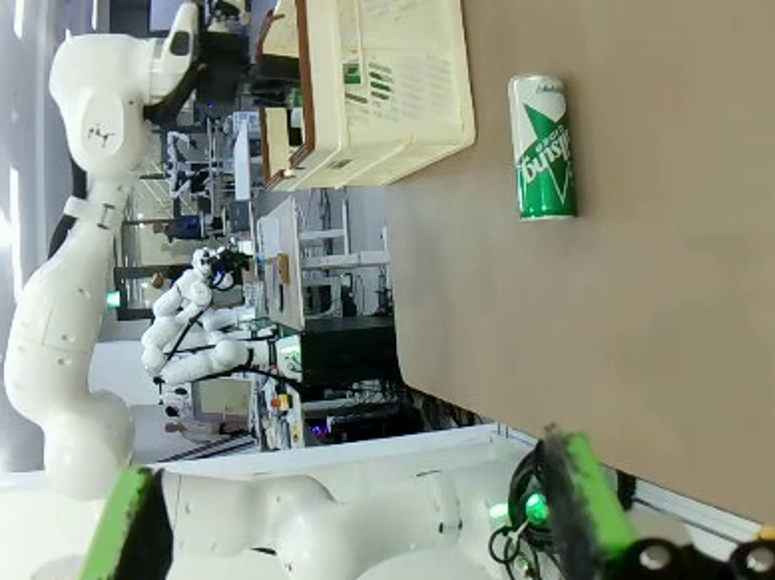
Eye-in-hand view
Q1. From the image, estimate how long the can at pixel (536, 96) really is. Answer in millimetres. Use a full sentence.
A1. Along its longest axis, the can at pixel (536, 96) measures 127 millimetres.

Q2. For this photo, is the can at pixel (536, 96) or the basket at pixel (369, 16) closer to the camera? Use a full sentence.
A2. Between the basket at pixel (369, 16) and the can at pixel (536, 96), the nearer to the camera turns out to be the can.

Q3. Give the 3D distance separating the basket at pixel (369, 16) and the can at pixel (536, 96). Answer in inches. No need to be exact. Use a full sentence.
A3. From the basket at pixel (369, 16) to the can at pixel (536, 96) it is 11 inches.

